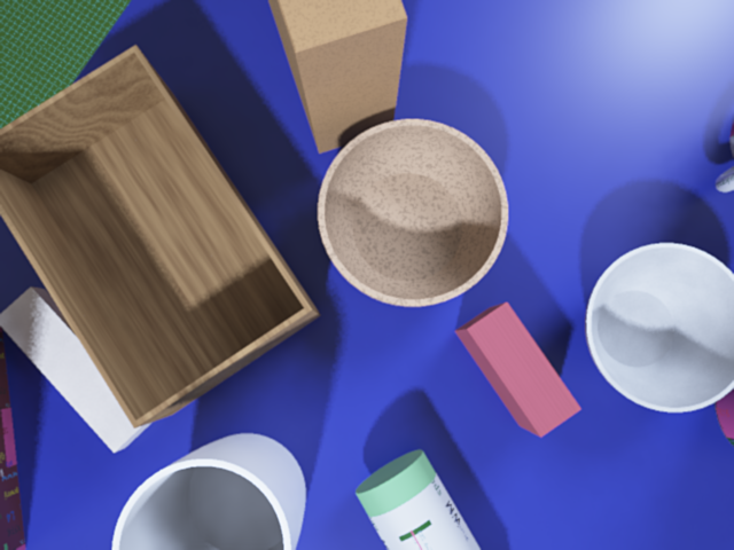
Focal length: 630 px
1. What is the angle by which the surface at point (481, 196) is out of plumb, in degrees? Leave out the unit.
19
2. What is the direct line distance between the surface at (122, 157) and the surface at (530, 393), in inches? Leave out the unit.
11.7
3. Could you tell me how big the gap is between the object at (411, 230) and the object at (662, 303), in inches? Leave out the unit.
2.3
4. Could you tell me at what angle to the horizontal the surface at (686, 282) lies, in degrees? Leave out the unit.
64
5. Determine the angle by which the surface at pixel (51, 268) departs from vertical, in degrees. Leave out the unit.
0
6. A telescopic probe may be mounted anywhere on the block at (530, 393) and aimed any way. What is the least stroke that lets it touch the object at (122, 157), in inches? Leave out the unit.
3.4
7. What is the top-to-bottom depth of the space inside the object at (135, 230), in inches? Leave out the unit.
2.5
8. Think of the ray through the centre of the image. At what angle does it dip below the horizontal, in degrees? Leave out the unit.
84
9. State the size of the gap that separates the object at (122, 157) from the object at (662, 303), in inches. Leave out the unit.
6.1
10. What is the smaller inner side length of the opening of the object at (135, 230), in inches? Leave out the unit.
4.2
